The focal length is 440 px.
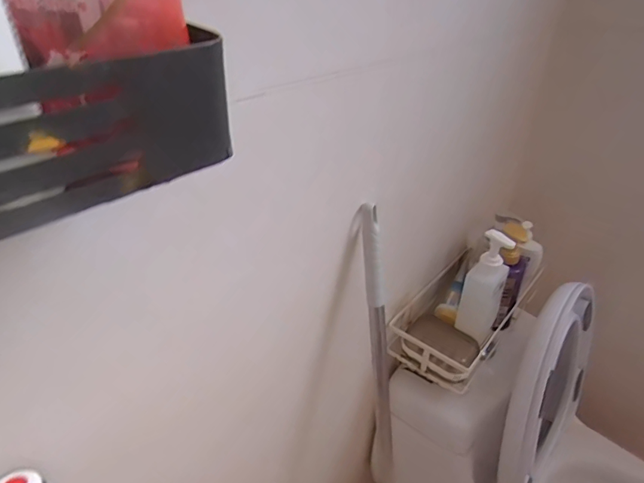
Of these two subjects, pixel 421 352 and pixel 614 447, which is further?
pixel 614 447

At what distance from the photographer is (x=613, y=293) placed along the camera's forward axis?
80.3cm

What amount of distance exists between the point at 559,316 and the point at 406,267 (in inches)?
11.53

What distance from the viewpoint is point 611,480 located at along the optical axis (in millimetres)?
885

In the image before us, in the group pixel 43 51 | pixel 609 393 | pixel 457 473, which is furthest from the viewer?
pixel 609 393

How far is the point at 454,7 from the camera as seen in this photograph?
68.6 centimetres

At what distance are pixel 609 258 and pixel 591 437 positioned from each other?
450mm

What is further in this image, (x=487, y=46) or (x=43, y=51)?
(x=487, y=46)

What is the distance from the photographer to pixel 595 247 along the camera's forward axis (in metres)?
0.764

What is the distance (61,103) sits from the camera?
0.514ft

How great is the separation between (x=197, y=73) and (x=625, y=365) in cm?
98.7

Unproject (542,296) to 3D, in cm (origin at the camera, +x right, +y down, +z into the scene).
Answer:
(45.9, 11.4, 88.7)

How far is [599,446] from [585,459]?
4.7 centimetres

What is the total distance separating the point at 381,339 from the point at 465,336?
231mm

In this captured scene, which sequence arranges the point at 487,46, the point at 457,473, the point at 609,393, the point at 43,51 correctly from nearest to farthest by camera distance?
the point at 43,51 < the point at 487,46 < the point at 457,473 < the point at 609,393

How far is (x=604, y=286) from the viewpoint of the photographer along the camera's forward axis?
0.805m

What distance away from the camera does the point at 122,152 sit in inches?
7.32

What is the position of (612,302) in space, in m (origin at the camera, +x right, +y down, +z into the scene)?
(0.563, 0.117, 0.815)

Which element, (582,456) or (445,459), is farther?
(582,456)

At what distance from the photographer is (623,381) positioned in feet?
2.805

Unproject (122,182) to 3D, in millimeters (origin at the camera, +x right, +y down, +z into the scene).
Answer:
(-82, -25, 192)

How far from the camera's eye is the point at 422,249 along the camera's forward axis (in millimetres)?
849
